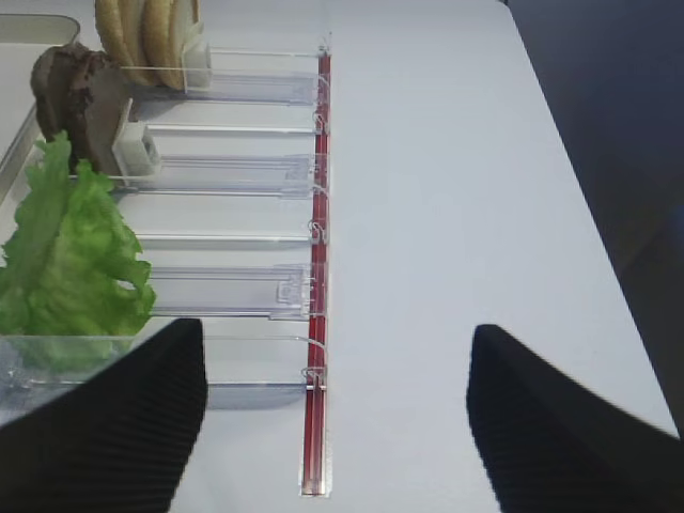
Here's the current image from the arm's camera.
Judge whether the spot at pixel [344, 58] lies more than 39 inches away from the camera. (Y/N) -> N
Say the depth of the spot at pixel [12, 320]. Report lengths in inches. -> 10.2 inches
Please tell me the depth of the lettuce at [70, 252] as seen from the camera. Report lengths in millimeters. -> 263 millimeters
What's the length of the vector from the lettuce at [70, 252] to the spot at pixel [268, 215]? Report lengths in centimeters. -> 14.2 centimeters
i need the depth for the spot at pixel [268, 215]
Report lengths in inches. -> 14.8 inches
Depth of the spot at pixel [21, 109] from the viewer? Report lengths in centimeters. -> 44.3 centimeters
